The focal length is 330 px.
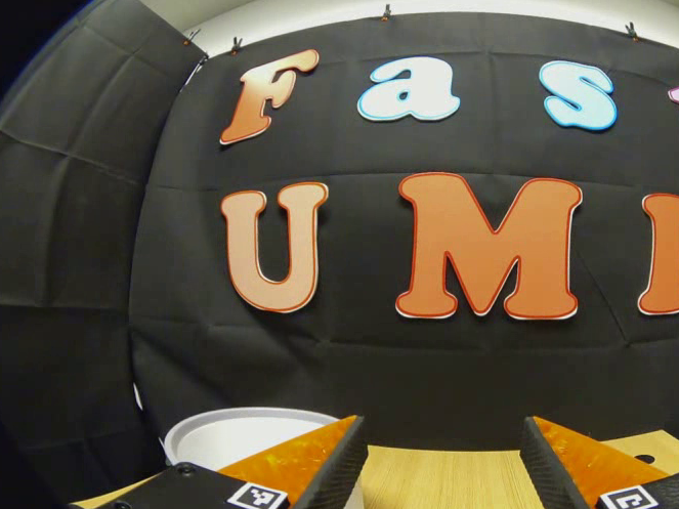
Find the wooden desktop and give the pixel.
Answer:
(434, 502)

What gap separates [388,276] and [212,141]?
0.67 m

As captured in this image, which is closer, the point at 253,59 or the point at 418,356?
the point at 418,356

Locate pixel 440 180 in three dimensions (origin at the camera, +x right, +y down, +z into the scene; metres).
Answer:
(0.188, -0.164, 0.596)

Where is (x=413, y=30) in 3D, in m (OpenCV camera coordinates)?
(0.134, -0.706, 0.693)

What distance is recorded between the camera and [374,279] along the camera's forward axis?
636 millimetres

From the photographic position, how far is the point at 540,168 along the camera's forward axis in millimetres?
545

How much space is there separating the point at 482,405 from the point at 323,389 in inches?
13.37

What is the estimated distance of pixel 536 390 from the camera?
0.50 m

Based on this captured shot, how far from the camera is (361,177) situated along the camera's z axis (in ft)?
2.19

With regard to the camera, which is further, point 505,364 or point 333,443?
point 505,364

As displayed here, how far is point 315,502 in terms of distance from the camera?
70mm

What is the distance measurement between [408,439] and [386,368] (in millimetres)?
196

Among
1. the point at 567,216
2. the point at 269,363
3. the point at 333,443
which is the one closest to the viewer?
the point at 333,443

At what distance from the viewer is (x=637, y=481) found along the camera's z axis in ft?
0.13

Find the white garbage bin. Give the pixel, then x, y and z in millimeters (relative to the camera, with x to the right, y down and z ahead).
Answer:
(250,435), at (-162, 303, 424)

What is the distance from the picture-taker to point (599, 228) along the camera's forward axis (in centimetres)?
48.7

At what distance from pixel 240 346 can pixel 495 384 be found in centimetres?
57.5

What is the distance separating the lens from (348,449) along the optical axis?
107 millimetres
